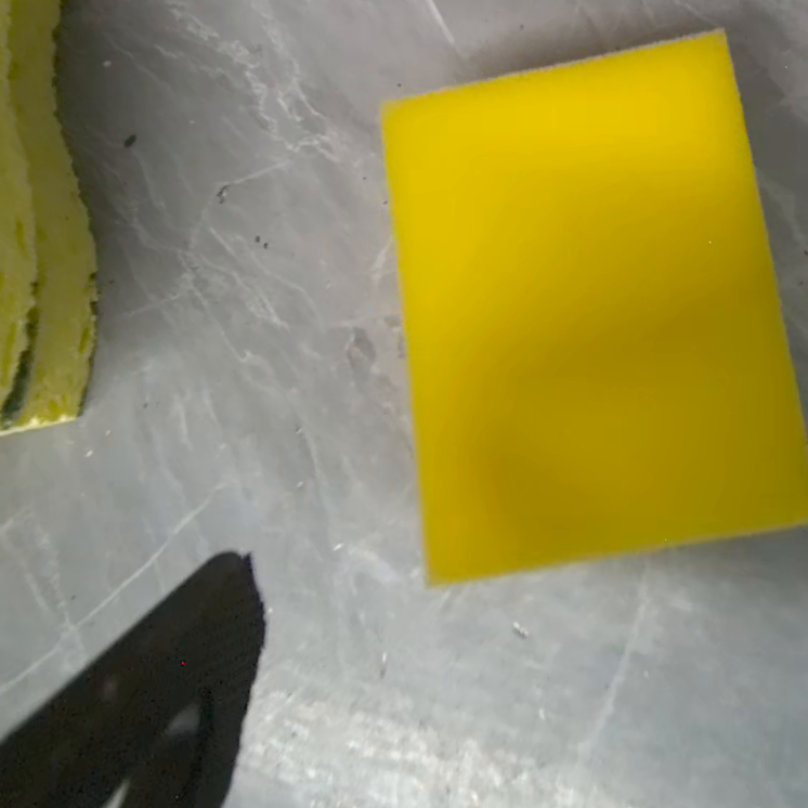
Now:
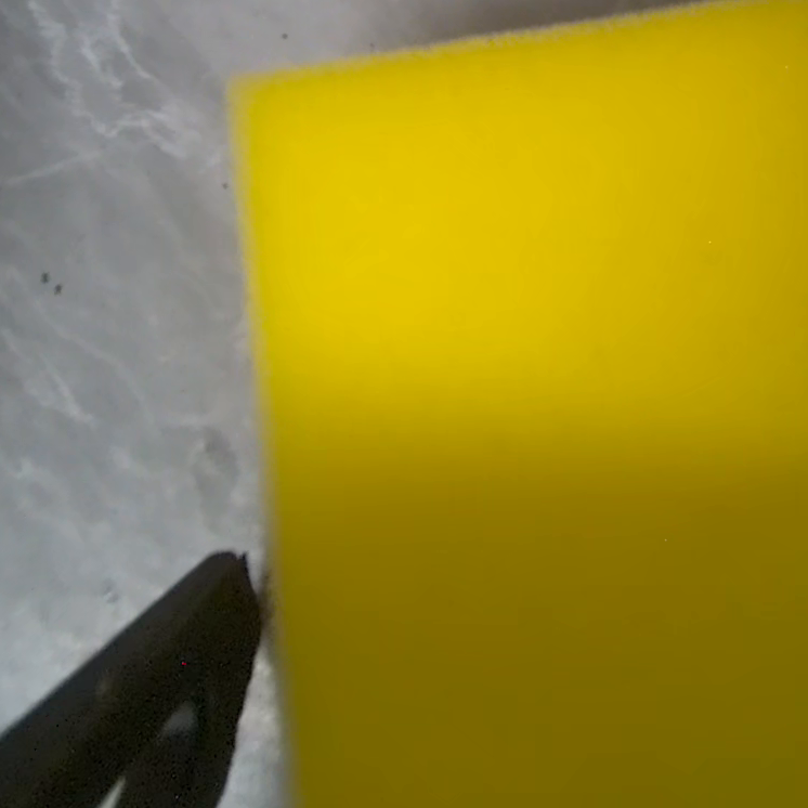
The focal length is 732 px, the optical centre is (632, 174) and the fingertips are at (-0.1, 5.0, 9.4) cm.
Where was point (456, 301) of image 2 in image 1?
[503, 217]
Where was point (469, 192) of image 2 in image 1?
[509, 156]
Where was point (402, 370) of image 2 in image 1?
[475, 256]
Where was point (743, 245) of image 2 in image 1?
[662, 180]
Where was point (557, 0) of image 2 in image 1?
[566, 52]
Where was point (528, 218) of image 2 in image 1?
[541, 169]
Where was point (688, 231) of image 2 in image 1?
[630, 173]
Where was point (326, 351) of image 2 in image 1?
[433, 247]
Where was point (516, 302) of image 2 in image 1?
[536, 216]
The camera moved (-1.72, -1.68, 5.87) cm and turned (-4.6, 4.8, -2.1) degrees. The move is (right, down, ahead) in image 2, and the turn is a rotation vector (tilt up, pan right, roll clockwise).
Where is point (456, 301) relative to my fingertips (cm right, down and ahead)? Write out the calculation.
Same point in image 1: (503, 217)
Lens distortion: small
Without the rotation = (503, 217) rotated by (4.6, -4.8, 2.1) degrees = (438, 152)
Disparity in y = 152 - 301 = -149 px
Pixels from centre = 152 - 174 = -22 px
Depth = (focal length × move down - pixels from centre × move ahead) / disparity = (732 × (-1.68) - (-22) × 5.87) / (-149) = (-1229.76 - (-129.14)) / (-149) = -1100.62 / (-149) = 7.4 cm
Right of the camera = (x - centre x) × depth / focal length = (456 - 632) × 7.4 / 732 = -1.8 cm
Down from the camera = (y - centre y) × depth / focal length = (301 - 174) × 7.4 / 732 = 1.3 cm
From the fingertips = (right, down, depth) - fingertips = (-1.8, 1.3, 7.4) - (-0.1, 5.0, 9.4) = (-1.7, -3.7, -2.0) cm
Between the fingers? no
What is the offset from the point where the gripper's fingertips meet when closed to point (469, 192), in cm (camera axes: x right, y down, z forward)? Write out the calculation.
Same point in image 1: (509, 156)
Lens distortion: small
Without the rotation = (509, 156) rotated by (4.6, -4.8, 2.1) degrees = (446, 90)
Disparity in y = 90 - 192 = -102 px
Pixels from centre = 90 - 174 = -84 px
Depth = (focal length × move down - pixels from centre × move ahead) / disparity = (732 × (-1.68) - (-84) × 5.87) / (-102) = (-1229.76 - (-493.08)) / (-102) = -736.68 / (-102) = 7.2 cm
Right of the camera = (x - centre x) × depth / focal length = (469 - 632) × 7.2 / 732 = -1.6 cm
Down from the camera = (y - centre y) × depth / focal length = (192 - 174) × 7.2 / 732 = 0.2 cm
From the fingertips = (right, down, depth) - fingertips = (-1.6, 0.2, 7.2) - (-0.1, 5.0, 9.4) = (-1.5, -4.8, -2.2) cm
Between the fingers? no
